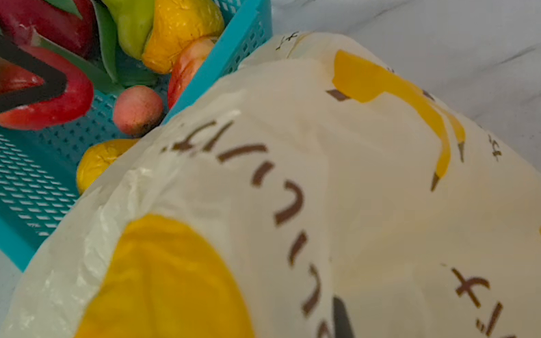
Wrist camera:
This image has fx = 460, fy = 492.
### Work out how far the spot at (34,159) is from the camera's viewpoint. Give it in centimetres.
about 44.8 cm

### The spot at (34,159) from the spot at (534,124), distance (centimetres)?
about 42.6 cm

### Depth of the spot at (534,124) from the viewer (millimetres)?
about 325 mm

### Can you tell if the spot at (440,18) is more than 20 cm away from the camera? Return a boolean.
true

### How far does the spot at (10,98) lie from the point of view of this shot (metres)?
about 0.326 m

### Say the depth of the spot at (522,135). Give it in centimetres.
about 32.6 cm

